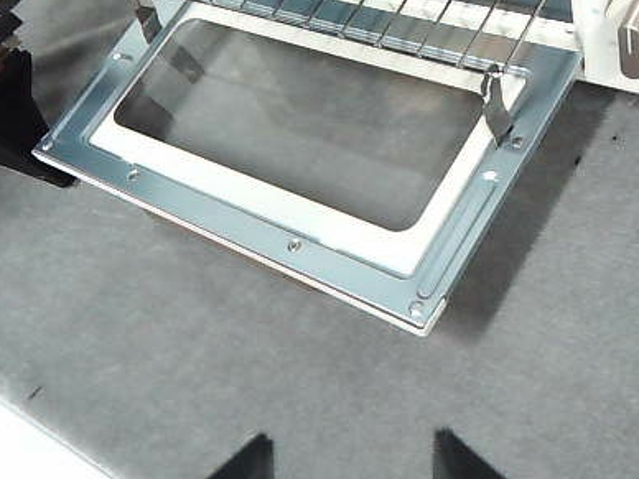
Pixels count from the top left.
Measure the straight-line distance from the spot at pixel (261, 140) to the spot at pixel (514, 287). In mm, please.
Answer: 191mm.
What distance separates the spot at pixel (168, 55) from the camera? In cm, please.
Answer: 53.9cm.
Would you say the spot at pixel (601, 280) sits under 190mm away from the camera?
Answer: No.
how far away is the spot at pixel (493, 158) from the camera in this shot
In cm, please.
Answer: 36.5cm.
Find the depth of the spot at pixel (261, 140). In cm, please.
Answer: 47.1cm.
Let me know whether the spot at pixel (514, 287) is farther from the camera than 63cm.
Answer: No.
